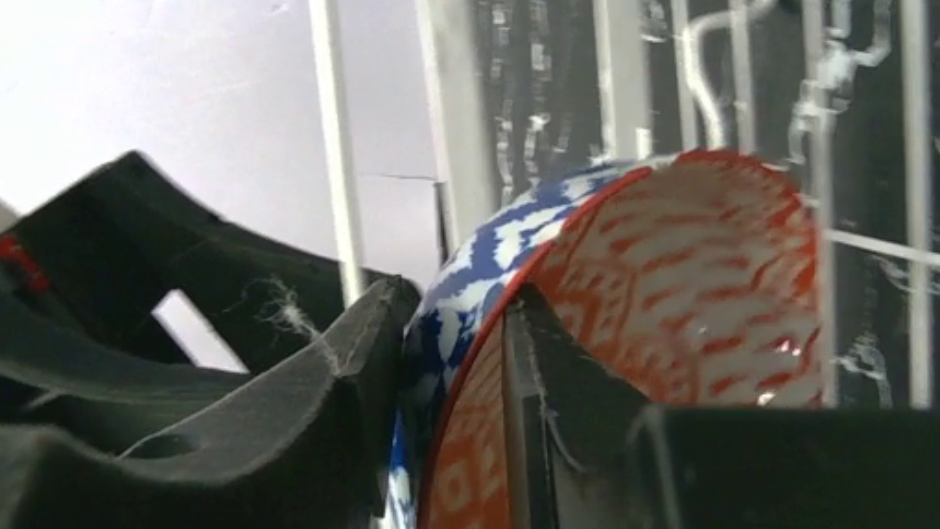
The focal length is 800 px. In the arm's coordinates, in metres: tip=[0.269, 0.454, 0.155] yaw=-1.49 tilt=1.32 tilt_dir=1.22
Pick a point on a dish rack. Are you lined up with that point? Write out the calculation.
Dish rack: at (465, 148)
Going straight down, the gripper lands at: (654, 265)
Error right in the image ≈ -0.086 m
Error up in the image ≈ -0.007 m (as if seen from straight overhead; perspective puts the point's pixel above the landing spot)
Image right, in the arm's axes = (cos(yaw), sin(yaw)) = (cos(-1.49), sin(-1.49)) = (0.081, -0.997)
Image up, in the arm's axes = (-sin(yaw), cos(yaw)) = (0.997, 0.081)
Move = error right * image right + error up * image up = -0.086 * (0.081, -0.997) + (-0.007) * (0.997, 0.081) = (-0.014, 0.085) m
New position = tip + move = (0.269, 0.454) + (-0.014, 0.085) = (0.255, 0.539) m
Distance to move = sqrt((-0.014)^2 + 0.085^2) = 0.086 m
Lined up (within 0.02 m)? 0.086 >= 0.02, so no
